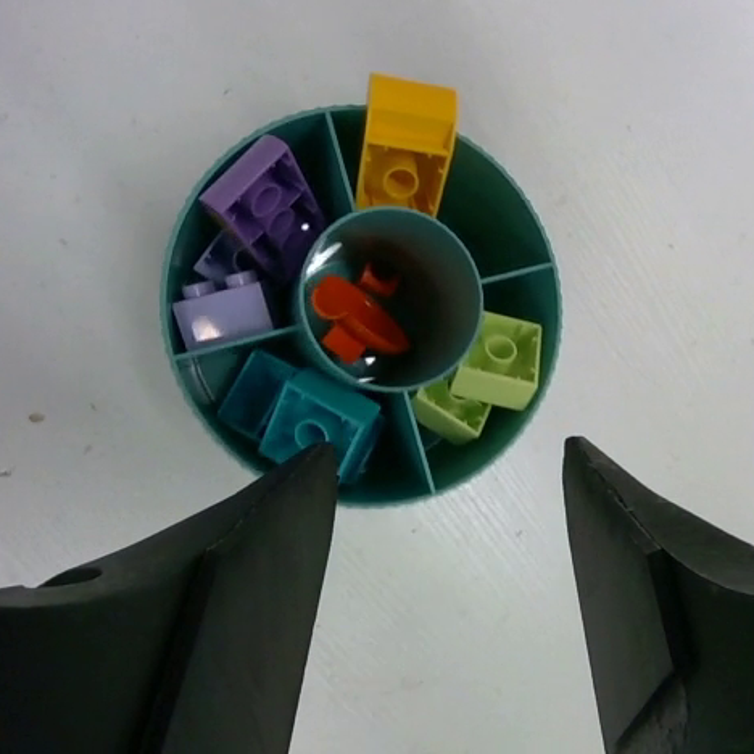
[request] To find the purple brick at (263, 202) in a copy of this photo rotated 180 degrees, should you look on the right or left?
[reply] right
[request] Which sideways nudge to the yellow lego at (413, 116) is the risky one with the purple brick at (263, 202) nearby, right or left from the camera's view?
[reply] left
